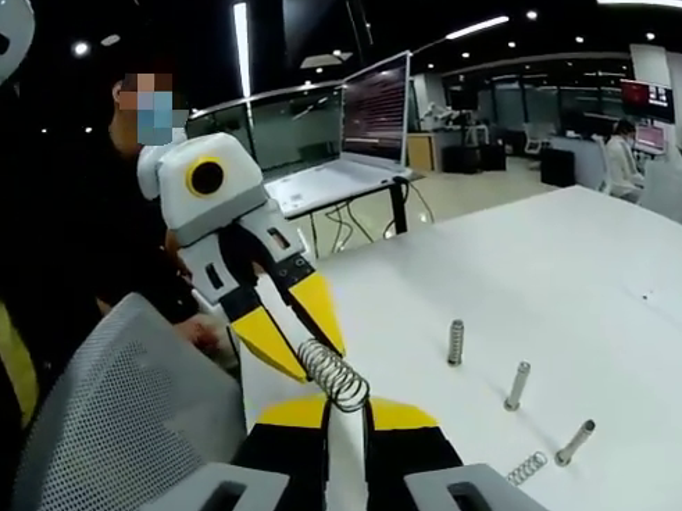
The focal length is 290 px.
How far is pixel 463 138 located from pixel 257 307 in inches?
199.71

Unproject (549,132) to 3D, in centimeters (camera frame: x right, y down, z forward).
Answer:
(336.9, -205.6, 359.9)

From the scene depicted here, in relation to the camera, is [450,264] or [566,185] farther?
[566,185]

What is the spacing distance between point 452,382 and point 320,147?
5.751m

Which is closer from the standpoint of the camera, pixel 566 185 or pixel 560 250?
pixel 560 250

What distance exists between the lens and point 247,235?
0.671 ft

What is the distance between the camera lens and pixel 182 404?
0.230 m

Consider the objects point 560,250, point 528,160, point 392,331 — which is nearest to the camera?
point 392,331

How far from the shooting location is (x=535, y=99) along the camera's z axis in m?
3.665

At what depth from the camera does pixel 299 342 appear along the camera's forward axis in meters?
0.382

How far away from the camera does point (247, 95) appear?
5071mm

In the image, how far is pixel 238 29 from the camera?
304.4cm

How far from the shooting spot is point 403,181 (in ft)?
1.714

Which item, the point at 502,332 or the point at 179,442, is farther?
the point at 502,332

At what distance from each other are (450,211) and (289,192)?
2624 millimetres

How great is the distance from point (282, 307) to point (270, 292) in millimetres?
65

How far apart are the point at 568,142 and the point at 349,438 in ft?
15.520

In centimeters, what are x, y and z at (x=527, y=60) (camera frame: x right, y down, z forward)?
(322.3, -347.7, 351.8)

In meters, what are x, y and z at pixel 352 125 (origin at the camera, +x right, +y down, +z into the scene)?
(0.029, -0.341, 0.719)

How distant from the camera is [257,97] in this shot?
201.27 inches

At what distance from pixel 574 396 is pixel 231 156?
1.226ft

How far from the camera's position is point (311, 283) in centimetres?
16.2

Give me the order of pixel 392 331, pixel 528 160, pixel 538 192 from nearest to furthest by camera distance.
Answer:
1. pixel 392 331
2. pixel 538 192
3. pixel 528 160
